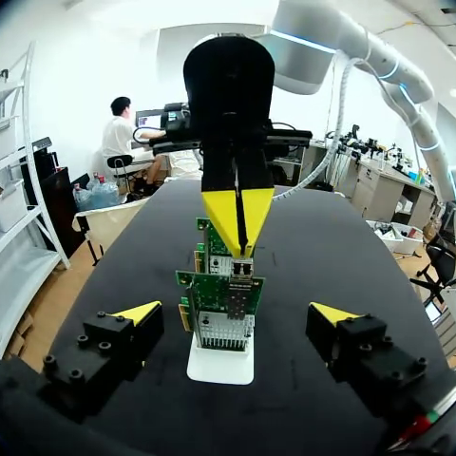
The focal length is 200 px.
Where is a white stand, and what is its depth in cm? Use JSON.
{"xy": [213, 366], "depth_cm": 20.3}
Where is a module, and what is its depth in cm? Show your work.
Pixel: (219, 303)
Edges: (177, 276), (259, 295)
Apparent size = sqrt((259 - 177)^2 + (295 - 276)^2) = 84 px
Actual size: about 6.5 cm
Depth = focal length * actual size / apparent size = 200 * 6.5 / 84 = 15.5 cm
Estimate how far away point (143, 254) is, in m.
0.37
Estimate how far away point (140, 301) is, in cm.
27.7
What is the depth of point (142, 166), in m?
2.05
